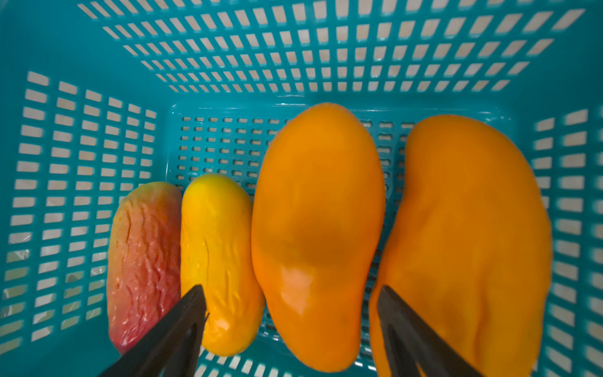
The longest measurement of the big orange mango near (319, 212) is around 13.4 cm.
In this image, the depth of the big orange mango near (319, 212) is roughly 10.3 cm.
Edge to edge, the big orange mango near (319, 212) spans 7.1 cm.
From the lens, the small yellow mango near (215, 244) is about 12.7 cm away.
